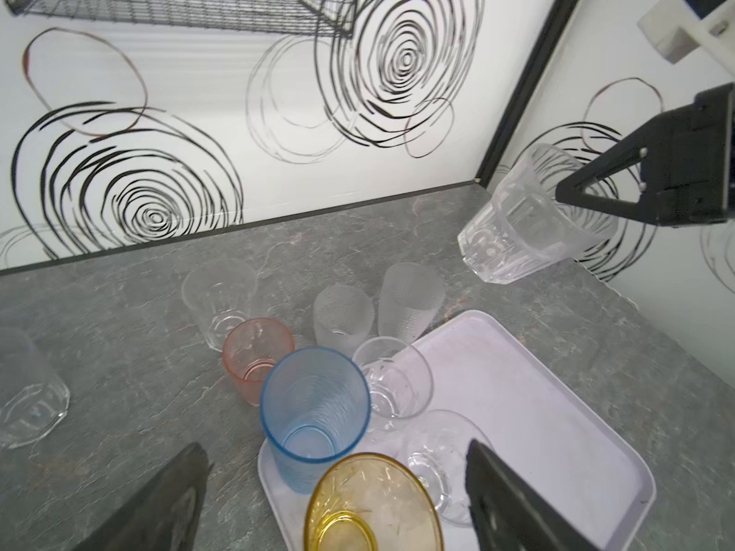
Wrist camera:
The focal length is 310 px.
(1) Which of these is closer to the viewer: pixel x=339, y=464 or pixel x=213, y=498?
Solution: pixel x=339, y=464
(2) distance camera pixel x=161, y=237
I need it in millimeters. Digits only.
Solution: 526
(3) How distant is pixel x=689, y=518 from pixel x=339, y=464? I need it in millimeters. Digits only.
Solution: 423
